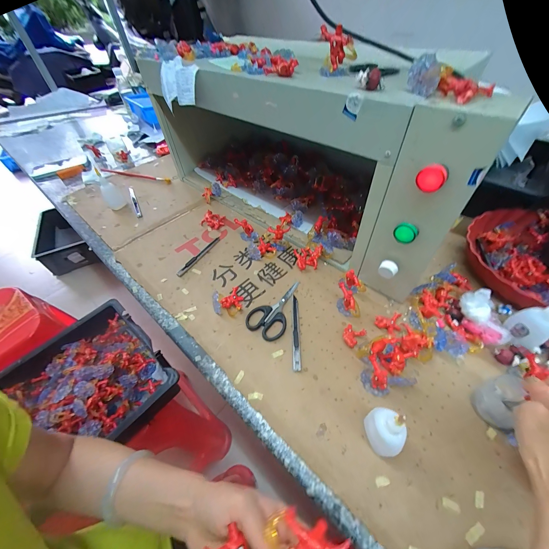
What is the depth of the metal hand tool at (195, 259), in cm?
50.7
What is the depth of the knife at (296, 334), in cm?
38.5
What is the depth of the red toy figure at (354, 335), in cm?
37.1
